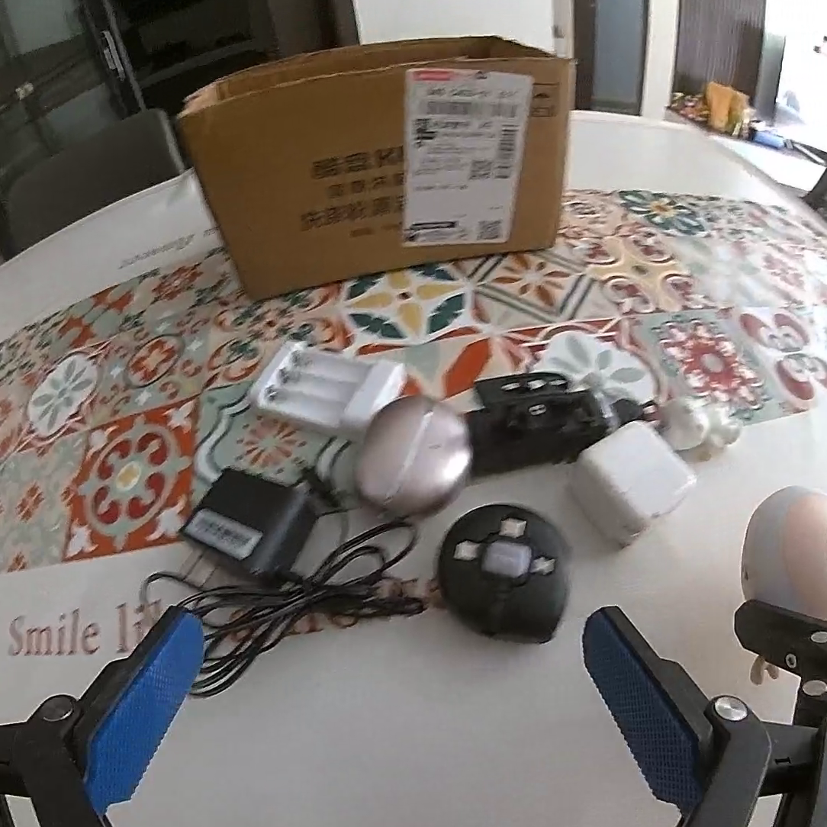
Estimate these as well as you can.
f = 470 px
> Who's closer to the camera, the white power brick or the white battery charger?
The white power brick
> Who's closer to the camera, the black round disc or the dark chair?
The black round disc
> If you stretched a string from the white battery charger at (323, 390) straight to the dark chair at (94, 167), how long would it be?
704mm
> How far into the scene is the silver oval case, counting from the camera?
200mm
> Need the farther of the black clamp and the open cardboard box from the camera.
The open cardboard box
